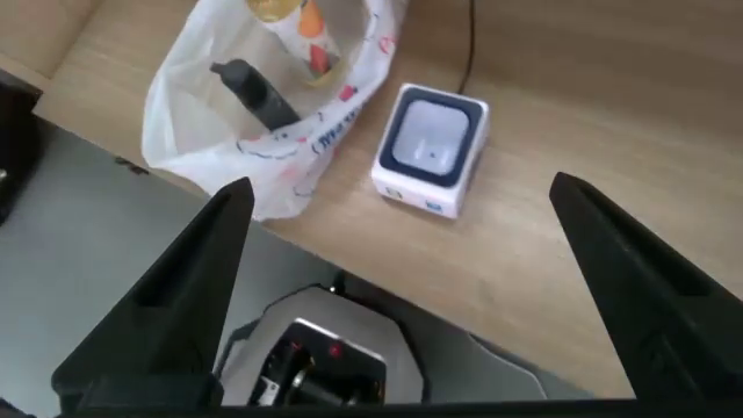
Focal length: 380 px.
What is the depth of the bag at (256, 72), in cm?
40.8
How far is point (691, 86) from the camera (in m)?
0.39
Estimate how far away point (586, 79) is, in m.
0.42
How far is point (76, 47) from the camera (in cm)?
63.8
